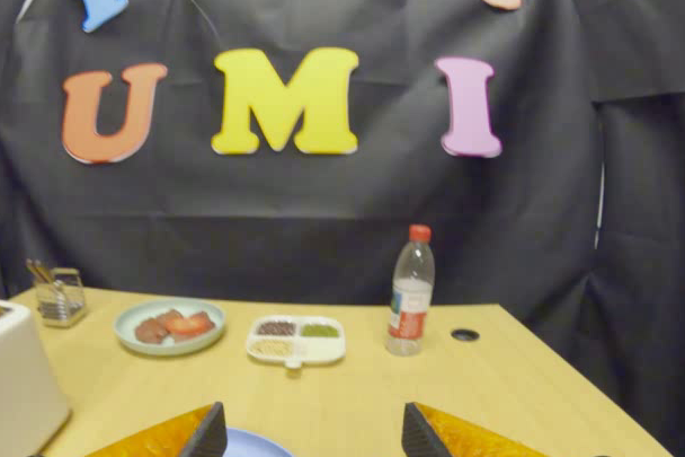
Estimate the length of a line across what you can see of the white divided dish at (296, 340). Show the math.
True span ≈ 15.8 cm
Edge pixels: (246, 342), (346, 342)
Span in pixels = 346 − 246 = 100 px
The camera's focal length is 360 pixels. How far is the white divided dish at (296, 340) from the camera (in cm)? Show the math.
Depth = focal length × true span / span in pixels = 360 × 15.8 / 100 = 56.9 cm
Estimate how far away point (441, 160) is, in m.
0.851
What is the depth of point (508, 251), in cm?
89.1
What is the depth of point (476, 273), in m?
0.914
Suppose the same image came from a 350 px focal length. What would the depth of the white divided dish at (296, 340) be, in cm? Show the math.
Depth = focal length × true span / span in pixels = 350 × 15.8 / 100 = 55.3 cm
